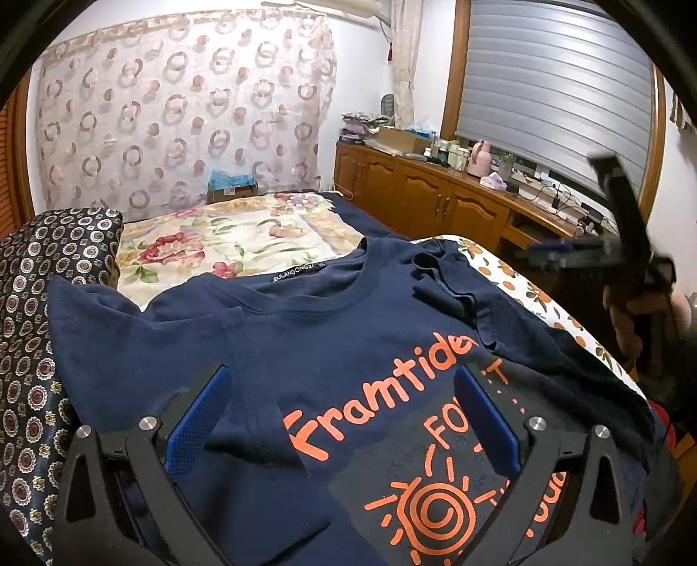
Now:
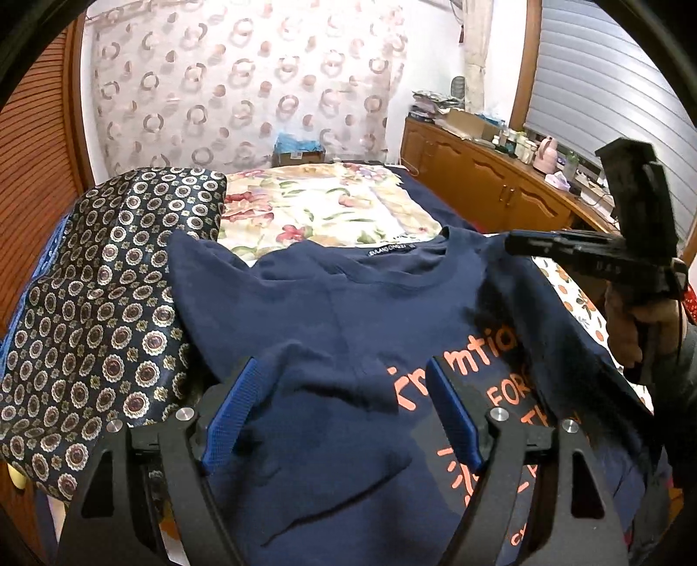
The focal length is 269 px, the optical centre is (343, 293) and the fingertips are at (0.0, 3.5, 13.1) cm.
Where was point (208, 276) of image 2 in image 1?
[88, 324]
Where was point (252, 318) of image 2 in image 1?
[138, 368]
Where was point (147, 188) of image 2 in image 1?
[47, 233]
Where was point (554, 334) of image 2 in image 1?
[509, 337]
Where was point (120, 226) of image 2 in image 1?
[21, 275]
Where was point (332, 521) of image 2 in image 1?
out of view
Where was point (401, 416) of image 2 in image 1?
[310, 469]
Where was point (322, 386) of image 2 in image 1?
[213, 441]
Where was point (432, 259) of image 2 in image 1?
[346, 276]
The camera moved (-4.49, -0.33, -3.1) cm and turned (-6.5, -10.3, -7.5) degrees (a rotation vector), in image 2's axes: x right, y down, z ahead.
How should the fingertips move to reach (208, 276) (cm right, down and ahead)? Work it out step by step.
Match in image 1: (88, 324)
Lens distortion: too large to triangulate
Estimated depth: about 17.2 cm
Right of the camera: about -9.5 cm
Down from the camera: about -1.2 cm
Offset = (right, down, depth) - fingertips = (-9.5, -1.2, 17.2) - (0.0, 3.5, 13.1) = (-9.5, -4.7, 4.1) cm
Between the fingers? no
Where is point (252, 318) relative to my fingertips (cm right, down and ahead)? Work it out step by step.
Match in image 1: (138, 368)
Lens distortion: too large to triangulate
Estimated depth: about 19.4 cm
Right of the camera: about -6.8 cm
Down from the camera: about 1.9 cm
Offset = (right, down, depth) - fingertips = (-6.8, 1.9, 19.4) - (0.0, 3.5, 13.1) = (-6.8, -1.6, 6.3) cm
Between the fingers? no
